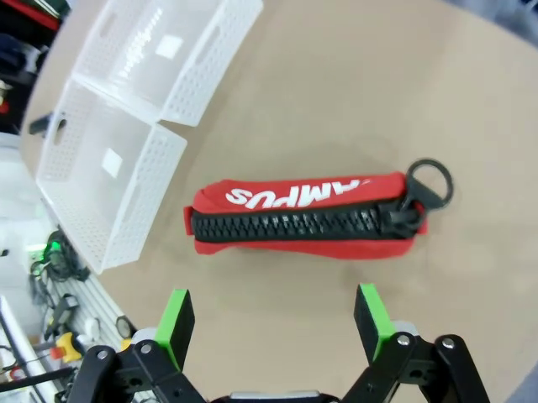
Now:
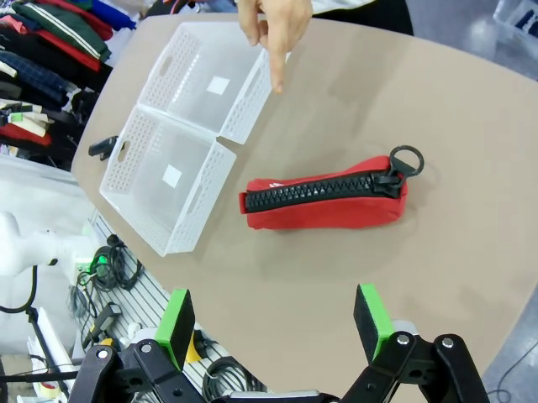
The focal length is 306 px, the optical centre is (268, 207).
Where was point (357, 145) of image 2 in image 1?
[351, 139]
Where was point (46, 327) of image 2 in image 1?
[9, 316]
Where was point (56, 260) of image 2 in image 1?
[7, 251]
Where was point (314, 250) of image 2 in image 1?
[287, 279]
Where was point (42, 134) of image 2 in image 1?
[0, 103]
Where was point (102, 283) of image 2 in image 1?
[56, 272]
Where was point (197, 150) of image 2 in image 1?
[141, 132]
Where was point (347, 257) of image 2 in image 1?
[330, 292]
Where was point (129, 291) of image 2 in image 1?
[84, 283]
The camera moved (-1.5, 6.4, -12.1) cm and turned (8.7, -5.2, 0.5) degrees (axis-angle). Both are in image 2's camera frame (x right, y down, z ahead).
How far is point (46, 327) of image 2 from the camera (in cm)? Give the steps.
In image 1: (9, 316)
Lens distortion: too large to triangulate
Estimated depth ≈ 95.6 cm
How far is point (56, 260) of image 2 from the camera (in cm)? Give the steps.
In image 1: (7, 251)
Lens distortion: too large to triangulate
Estimated depth ≈ 82.1 cm
